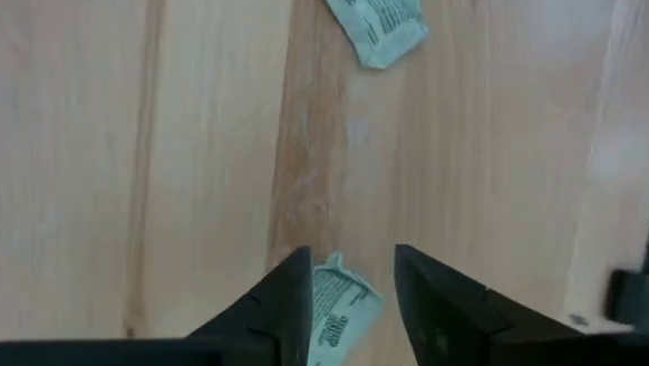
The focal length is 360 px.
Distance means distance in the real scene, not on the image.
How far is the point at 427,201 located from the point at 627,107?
0.102 metres

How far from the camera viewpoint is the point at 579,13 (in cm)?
15.0

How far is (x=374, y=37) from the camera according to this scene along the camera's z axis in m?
0.126

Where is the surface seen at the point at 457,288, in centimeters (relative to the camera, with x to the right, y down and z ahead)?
(2.8, 2.2, 7.5)

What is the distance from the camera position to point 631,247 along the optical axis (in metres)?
0.165

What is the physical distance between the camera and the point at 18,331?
110mm

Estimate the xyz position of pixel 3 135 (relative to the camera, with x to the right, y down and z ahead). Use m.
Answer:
(-0.097, -0.014, 0.106)

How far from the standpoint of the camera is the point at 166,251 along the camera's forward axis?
119mm

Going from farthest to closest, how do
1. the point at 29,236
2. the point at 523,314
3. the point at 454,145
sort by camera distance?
the point at 454,145, the point at 29,236, the point at 523,314

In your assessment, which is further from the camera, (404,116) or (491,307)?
(404,116)

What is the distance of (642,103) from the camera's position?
161 millimetres

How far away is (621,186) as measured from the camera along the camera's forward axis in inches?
6.35

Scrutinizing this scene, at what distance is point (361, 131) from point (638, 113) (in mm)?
128

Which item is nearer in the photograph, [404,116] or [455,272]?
[455,272]

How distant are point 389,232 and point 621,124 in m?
0.116

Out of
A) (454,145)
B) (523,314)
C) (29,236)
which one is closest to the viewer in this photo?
(523,314)

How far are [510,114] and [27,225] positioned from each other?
0.175 meters

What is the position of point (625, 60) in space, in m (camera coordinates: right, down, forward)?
(0.128, -0.052, 0.157)

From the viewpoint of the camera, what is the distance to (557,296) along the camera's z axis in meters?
0.157

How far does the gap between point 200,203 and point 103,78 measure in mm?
49

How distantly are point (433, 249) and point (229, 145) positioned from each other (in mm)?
87

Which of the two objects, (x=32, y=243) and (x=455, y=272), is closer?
(x=455, y=272)

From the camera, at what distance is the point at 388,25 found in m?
0.127
